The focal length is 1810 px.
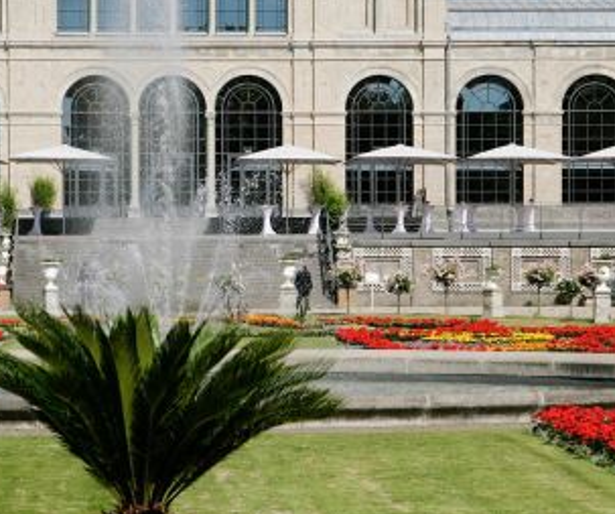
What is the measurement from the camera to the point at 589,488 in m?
16.4

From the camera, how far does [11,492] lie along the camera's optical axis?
1581cm

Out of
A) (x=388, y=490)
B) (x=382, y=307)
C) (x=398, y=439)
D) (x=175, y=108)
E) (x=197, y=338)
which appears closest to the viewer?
(x=197, y=338)

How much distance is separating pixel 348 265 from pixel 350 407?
29.0m

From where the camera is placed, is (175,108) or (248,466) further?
(175,108)

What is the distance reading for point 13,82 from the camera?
63689mm

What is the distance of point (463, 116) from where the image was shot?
6572 centimetres

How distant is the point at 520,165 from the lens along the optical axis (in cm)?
6456

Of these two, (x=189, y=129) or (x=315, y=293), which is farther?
(x=189, y=129)

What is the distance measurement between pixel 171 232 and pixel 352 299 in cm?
734

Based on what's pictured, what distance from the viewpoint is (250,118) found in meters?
64.7

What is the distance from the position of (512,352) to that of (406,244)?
25278 millimetres

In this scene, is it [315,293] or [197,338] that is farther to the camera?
[315,293]

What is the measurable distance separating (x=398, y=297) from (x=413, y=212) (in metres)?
12.1

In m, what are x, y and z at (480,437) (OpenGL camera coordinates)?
(1.84, -1.93, -19.37)

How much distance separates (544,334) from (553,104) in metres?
33.0

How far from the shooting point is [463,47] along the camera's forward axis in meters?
65.3

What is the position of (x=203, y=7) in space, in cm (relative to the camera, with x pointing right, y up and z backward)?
(-370, 890, -6465)

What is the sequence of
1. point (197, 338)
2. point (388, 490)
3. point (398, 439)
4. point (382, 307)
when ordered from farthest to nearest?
point (382, 307), point (398, 439), point (388, 490), point (197, 338)

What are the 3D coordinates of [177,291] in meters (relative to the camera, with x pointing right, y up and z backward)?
(-3.41, -0.91, -47.36)

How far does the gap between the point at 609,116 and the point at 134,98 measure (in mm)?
17223

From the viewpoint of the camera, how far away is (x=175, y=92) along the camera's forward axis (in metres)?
64.4

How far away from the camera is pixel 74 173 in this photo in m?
63.7
